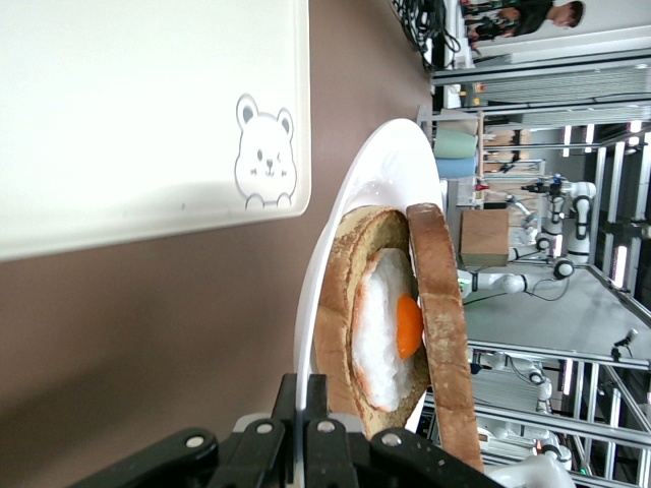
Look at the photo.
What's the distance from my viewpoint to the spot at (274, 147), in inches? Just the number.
15.2
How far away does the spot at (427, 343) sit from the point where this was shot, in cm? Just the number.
18.9
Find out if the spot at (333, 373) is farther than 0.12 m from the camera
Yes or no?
yes
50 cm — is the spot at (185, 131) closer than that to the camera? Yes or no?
yes
